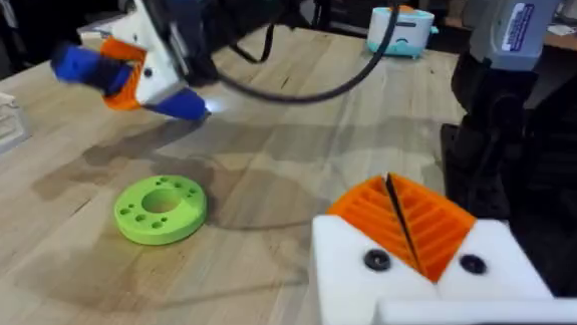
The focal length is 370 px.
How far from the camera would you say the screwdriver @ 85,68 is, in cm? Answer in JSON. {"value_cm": 36.8}
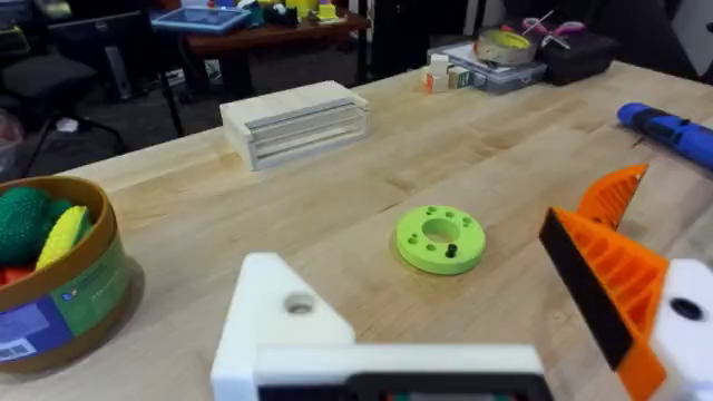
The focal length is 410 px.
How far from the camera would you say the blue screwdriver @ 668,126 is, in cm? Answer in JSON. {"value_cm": 56.2}
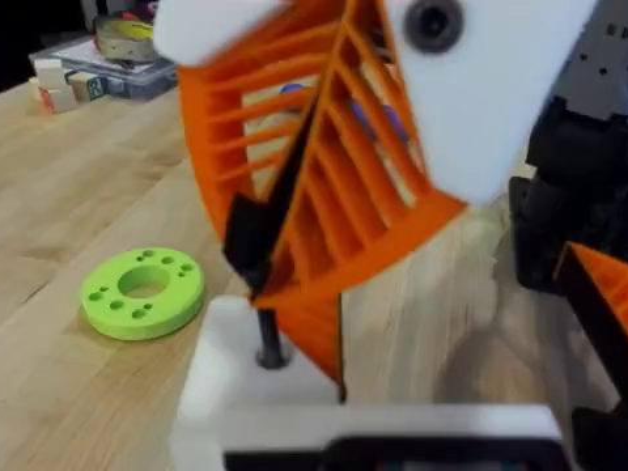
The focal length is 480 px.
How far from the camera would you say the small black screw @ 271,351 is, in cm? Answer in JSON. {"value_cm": 10.8}
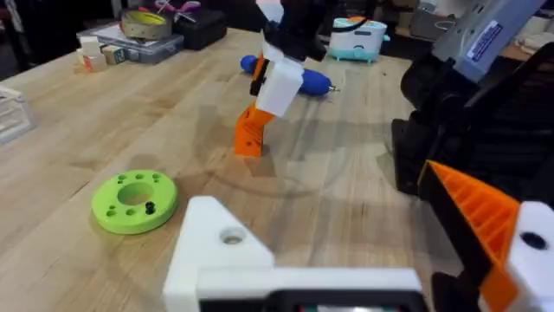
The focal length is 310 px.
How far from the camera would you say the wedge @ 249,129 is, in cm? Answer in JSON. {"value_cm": 43.6}
